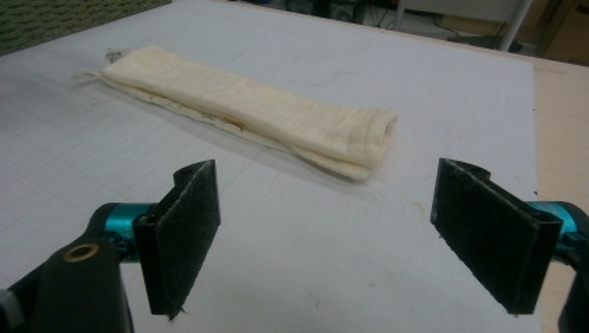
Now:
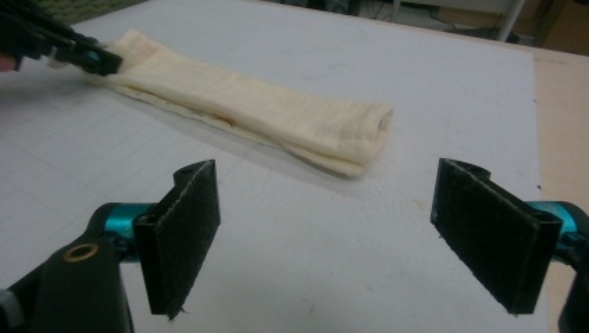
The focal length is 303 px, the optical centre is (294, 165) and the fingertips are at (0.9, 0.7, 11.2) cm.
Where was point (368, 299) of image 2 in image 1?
[371, 295]
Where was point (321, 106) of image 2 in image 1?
[329, 111]
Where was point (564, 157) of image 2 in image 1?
[561, 164]
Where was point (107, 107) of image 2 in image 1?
[122, 110]
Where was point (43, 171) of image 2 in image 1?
[62, 170]
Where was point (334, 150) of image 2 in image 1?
[342, 154]
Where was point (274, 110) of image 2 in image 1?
[284, 115]
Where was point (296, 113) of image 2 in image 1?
[305, 118]
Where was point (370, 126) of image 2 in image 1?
[377, 132]
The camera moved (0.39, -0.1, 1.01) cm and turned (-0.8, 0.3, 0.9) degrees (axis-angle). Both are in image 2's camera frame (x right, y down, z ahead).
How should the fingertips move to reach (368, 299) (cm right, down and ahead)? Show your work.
Match in image 1: (371, 295)
Lens distortion: small
Corrected for the turn = (371, 295) rotated by (0.8, -0.3, -0.9) degrees = (371, 289)
Disparity in y = 289 − 299 = -10 px
Pixels from centre = 289 − 165 = 124 px
Depth = (focal length × move down − pixels from centre × move ahead) ÷ disparity = (303 × (-0.1) − 124 × 1.01) ÷ (-10) = (-30.3 − 125.24) ÷ (-10) = -155.54 ÷ (-10) = 15.6 cm
Right of the camera = (x − centre x) × depth ÷ focal length = (368 − 294) × 15.6 ÷ 303 = 3.8 cm
Down from the camera = (y − centre y) × depth ÷ focal length = (299 − 165) × 15.6 ÷ 303 = 6.9 cm
Offset = (right, down, depth) − fingertips = (3.8, 6.9, 15.6) − (0.9, 0.7, 11.2) = (2.9, 6.2, 4.4) cm
If I closed now, would that point be between the fingertips? no
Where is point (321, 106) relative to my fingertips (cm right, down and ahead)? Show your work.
Match in image 1: (329, 111)
Lens distortion: small
Corrected for the turn = (329, 111) rotated by (0.8, -0.3, -0.9) degrees = (327, 106)
Disparity in x = 327 − 321 = 6 px, too small to triangulate
Estimated depth ≈ 25.5 cm
Right of the camera = (x − centre x) × depth ÷ focal length = (321 − 294) × 25.5 ÷ 303 = 2.3 cm
Down from the camera = (y − centre y) × depth ÷ focal length = (106 − 165) × 25.5 ÷ 303 = -5.0 cm
Offset = (right, down, depth) − fingertips = (2.3, -5.0, 25.5) − (0.9, 0.7, 11.2) = (1.4, -5.7, 14.3) cm
If I closed now, would that point be between the fingertips? no
